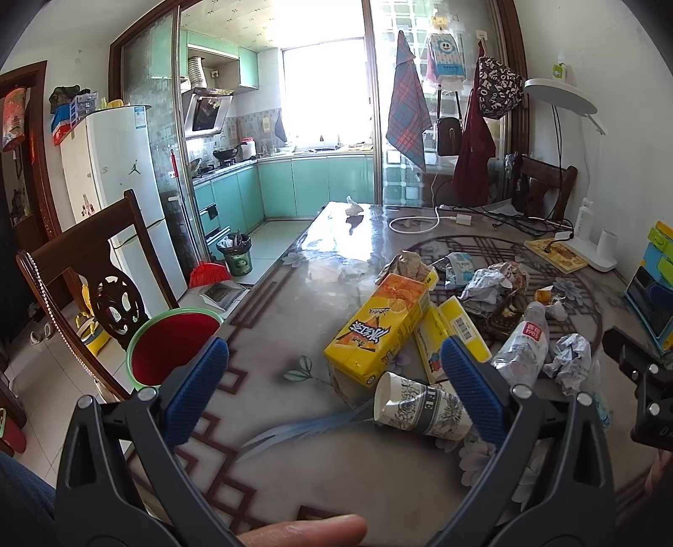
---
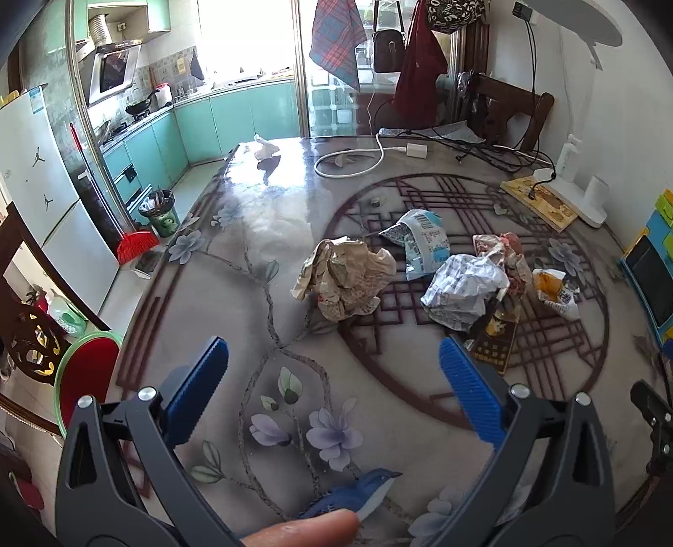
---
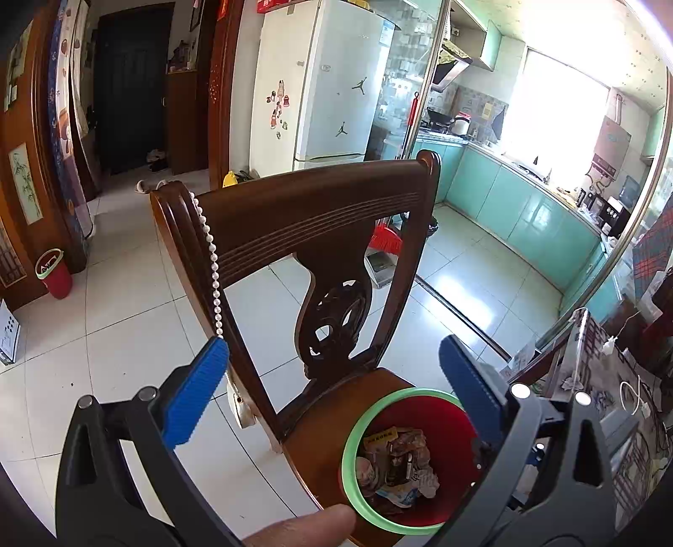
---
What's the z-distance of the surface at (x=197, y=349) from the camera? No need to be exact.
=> 1.00 m
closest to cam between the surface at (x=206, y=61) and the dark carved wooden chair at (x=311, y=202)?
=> The dark carved wooden chair at (x=311, y=202)
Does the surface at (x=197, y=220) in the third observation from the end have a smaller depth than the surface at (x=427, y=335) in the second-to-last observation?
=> No
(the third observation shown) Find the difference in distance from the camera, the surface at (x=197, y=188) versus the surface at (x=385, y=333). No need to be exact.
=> 1.46 m
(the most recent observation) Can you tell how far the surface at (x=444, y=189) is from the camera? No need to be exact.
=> 2.49 m
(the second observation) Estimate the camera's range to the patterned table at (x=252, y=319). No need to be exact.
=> 0.24 m
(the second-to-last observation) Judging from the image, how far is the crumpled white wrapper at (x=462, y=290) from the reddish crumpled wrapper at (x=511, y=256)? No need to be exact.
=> 0.07 m
